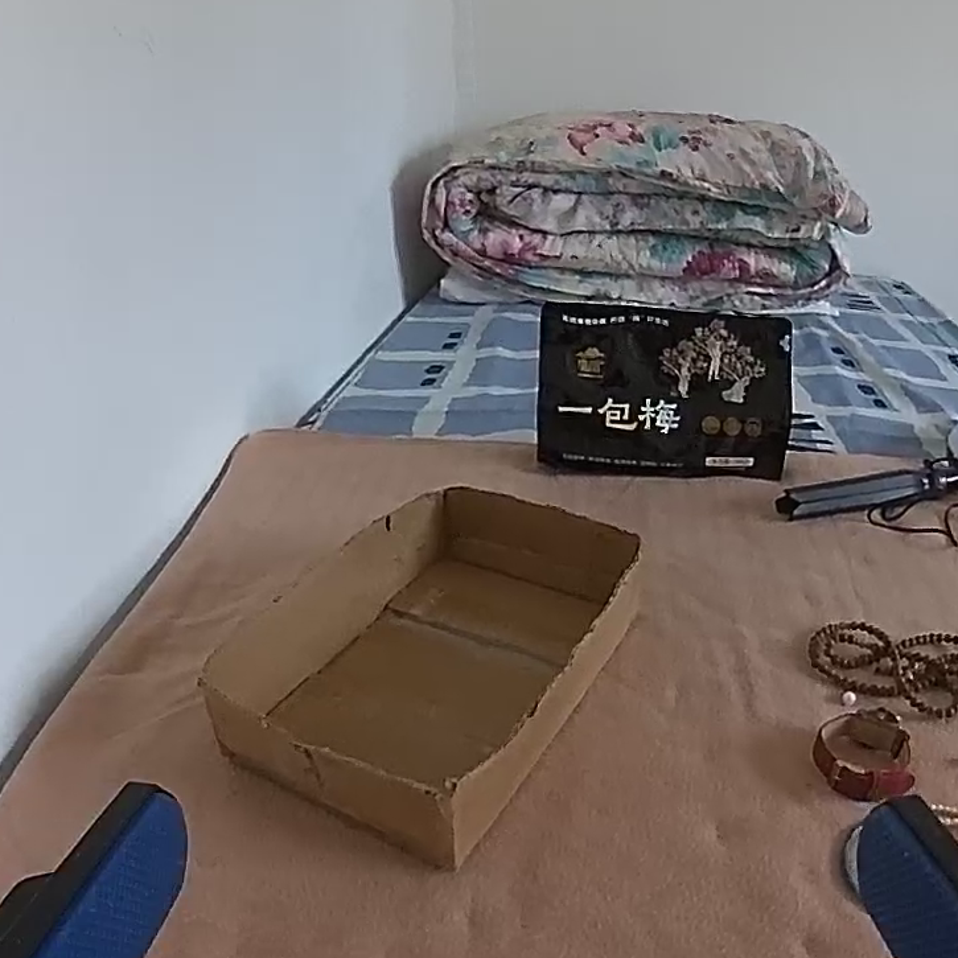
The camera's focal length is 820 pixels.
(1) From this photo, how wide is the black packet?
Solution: 151 mm
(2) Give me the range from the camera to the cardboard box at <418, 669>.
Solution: 513 mm
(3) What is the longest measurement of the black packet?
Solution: 236 mm
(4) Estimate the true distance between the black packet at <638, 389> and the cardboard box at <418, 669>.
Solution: 353 mm
